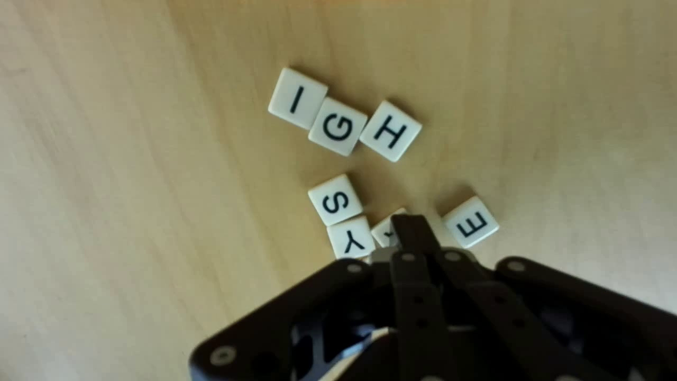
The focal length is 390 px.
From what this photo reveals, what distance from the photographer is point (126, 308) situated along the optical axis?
200 mm

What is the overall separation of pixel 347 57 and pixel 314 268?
97mm

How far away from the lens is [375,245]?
0.583ft

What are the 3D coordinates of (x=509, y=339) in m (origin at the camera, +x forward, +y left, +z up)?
(0.084, -0.036, -0.032)

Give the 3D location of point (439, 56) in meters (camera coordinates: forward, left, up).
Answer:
(0.148, -0.037, 0.052)

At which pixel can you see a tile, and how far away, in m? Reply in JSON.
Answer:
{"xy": [385, 231], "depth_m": 0.176}

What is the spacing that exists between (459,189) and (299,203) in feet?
0.231

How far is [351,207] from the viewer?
0.169m

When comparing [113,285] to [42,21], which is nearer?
[42,21]

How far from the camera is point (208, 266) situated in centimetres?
18.9

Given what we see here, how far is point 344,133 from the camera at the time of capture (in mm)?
156

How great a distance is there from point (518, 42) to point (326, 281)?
0.113 m

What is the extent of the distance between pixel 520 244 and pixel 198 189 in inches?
5.82

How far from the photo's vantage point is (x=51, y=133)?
16.6 centimetres

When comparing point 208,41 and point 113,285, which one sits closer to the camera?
point 208,41

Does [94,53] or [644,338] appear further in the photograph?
[94,53]

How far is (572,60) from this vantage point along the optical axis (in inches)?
5.77

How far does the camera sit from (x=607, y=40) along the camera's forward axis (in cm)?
14.3
